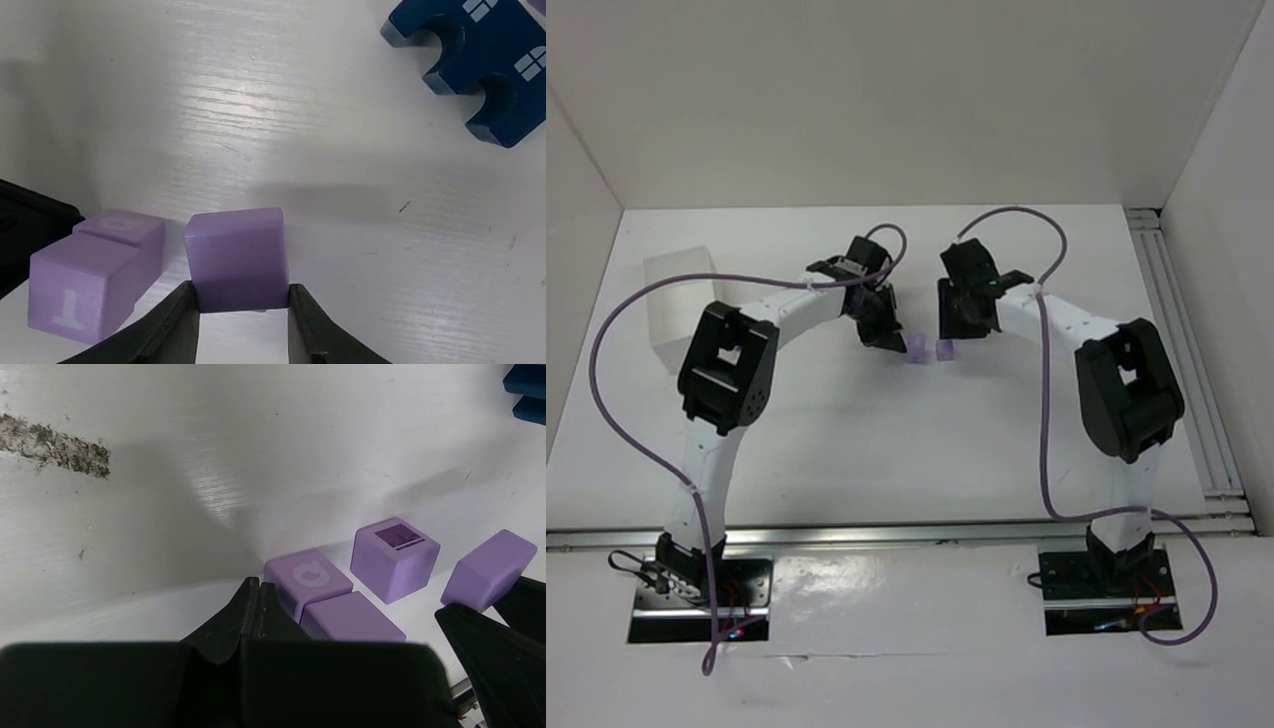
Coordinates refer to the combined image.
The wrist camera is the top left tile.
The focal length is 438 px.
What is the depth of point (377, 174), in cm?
18.0
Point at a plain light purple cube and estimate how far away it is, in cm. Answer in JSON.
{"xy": [235, 258], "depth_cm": 13.1}
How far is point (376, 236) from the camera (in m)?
0.19
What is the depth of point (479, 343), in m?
0.20
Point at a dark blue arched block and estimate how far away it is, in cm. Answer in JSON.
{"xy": [484, 49], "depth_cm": 13.5}
